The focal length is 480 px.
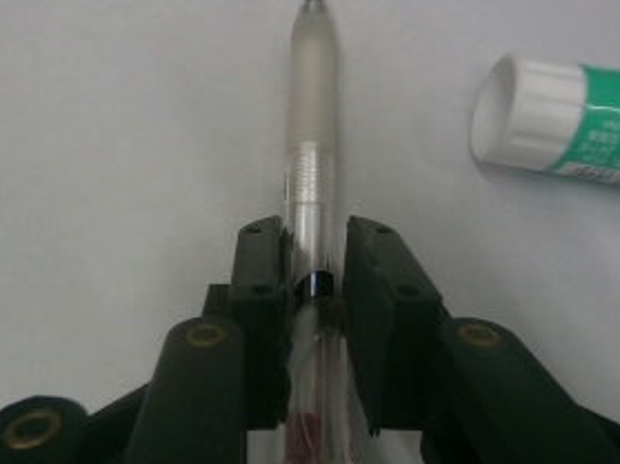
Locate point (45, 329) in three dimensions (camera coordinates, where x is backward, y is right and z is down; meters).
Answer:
(-0.101, -0.058, 0.022)

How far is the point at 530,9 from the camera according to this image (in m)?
0.146

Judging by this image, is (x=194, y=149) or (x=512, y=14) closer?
(x=194, y=149)

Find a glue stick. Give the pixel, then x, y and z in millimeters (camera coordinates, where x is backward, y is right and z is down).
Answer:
[618,114], at (-107, 64, -25)

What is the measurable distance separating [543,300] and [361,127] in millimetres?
60

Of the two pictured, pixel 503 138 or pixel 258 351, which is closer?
pixel 258 351

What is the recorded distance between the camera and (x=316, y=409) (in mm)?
81

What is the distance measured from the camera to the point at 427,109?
0.429 ft

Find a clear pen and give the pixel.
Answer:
(314, 136)

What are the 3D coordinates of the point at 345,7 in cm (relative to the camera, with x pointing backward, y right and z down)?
(-13.9, 1.0, -6.4)

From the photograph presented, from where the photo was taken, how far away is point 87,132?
11.8 centimetres

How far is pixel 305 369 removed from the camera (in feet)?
0.276

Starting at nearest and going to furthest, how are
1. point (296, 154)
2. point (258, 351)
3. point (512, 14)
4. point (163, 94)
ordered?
point (258, 351) → point (296, 154) → point (163, 94) → point (512, 14)

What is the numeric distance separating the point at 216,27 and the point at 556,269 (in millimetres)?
107

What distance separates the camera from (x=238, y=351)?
0.064 meters

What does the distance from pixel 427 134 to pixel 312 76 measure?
0.036m

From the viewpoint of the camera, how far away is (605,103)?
10.7 centimetres

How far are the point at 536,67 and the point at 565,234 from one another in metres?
0.041

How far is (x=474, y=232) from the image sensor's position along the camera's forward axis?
12.1cm
